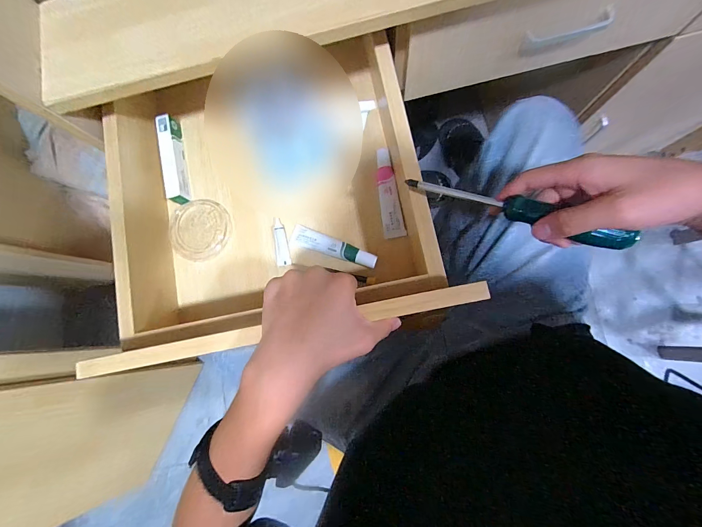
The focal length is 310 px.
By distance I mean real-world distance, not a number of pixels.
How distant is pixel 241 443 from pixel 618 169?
0.348 metres

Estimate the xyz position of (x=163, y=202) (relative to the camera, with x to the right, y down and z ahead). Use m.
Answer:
(-0.259, -0.084, 0.426)

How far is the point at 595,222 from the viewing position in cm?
22.8

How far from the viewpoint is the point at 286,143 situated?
41.0 centimetres

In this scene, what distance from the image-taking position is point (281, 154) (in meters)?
0.415

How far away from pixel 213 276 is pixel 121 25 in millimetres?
289

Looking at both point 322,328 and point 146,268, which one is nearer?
point 322,328

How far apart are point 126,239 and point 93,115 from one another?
0.163 metres

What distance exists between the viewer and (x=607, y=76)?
52.4 centimetres

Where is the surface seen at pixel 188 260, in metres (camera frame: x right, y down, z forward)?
(-0.221, -0.004, 0.418)

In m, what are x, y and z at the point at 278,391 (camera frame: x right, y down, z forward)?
(-0.053, 0.094, 0.227)

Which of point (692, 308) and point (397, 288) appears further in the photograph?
point (692, 308)

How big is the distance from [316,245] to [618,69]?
580mm

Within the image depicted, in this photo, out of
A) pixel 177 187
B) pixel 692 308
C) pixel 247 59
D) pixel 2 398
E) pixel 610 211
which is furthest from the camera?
pixel 692 308

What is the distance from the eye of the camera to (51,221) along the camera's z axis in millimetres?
895

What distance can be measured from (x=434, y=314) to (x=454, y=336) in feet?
0.150

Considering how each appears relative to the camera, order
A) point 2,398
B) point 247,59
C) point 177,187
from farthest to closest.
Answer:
1. point 2,398
2. point 177,187
3. point 247,59

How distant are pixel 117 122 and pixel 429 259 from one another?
0.407 meters

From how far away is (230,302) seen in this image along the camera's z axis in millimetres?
408

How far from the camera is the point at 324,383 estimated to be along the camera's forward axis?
468mm

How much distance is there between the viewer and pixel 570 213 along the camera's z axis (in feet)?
0.788

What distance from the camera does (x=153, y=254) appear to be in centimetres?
39.0

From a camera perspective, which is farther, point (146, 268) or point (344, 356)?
point (146, 268)
